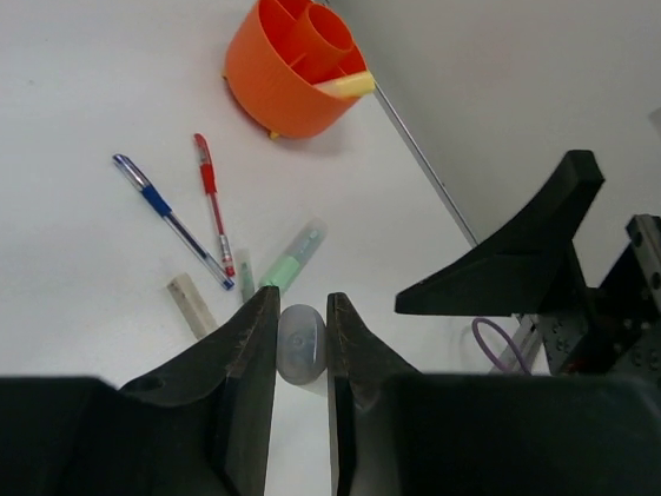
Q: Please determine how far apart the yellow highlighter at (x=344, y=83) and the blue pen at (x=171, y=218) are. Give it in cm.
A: Roughly 22.8 centimetres in a straight line.
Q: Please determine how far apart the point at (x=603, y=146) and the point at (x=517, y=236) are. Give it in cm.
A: Roughly 56.9 centimetres in a straight line.
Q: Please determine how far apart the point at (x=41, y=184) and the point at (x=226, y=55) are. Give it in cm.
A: Roughly 25.0 centimetres in a straight line.
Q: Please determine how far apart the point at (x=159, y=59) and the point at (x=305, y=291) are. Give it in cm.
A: Roughly 28.2 centimetres in a straight line.
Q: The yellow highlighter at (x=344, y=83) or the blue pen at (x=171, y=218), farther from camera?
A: the yellow highlighter
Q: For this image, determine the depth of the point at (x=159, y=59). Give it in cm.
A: Somewhere near 46.7 centimetres.
